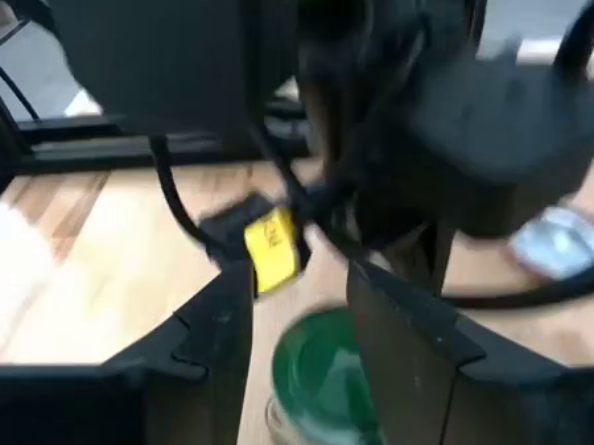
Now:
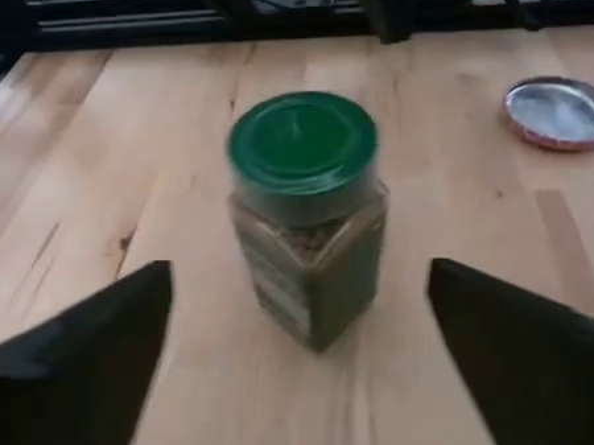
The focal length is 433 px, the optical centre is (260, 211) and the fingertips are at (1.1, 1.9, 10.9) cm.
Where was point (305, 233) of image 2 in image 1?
out of view
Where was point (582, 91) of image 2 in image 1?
[573, 223]
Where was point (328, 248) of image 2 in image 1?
out of view
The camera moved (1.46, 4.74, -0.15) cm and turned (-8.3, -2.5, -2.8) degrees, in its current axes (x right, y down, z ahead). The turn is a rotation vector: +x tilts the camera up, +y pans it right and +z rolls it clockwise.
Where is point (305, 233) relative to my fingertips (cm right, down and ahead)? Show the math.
Match in image 1: out of view, so can't triangulate
Depth ≈ 12.8 cm
Right of the camera = (x - centre x) × depth / focal length = (305 - 260) × 12.8 / 433 = 1.3 cm
Down from the camera = (y - centre y) × depth / focal length = (233 - 211) × 12.8 / 433 = 0.7 cm
Offset = (right, down, depth) - fingertips = (1.3, 0.7, 12.8) - (1.1, 1.9, 10.9) = (0.2, -1.2, 1.9) cm
Between the fingers? no
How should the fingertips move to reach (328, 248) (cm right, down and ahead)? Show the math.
Match in image 1: out of view, so can't triangulate
Depth ≈ 13.2 cm
Right of the camera = (x - centre x) × depth / focal length = (328 - 260) × 13.2 / 433 = 2.1 cm
Down from the camera = (y - centre y) × depth / focal length = (248 - 211) × 13.2 / 433 = 1.1 cm
Offset = (right, down, depth) - fingertips = (2.1, 1.1, 13.2) - (1.1, 1.9, 10.9) = (1.0, -0.8, 2.3) cm
Between the fingers? no
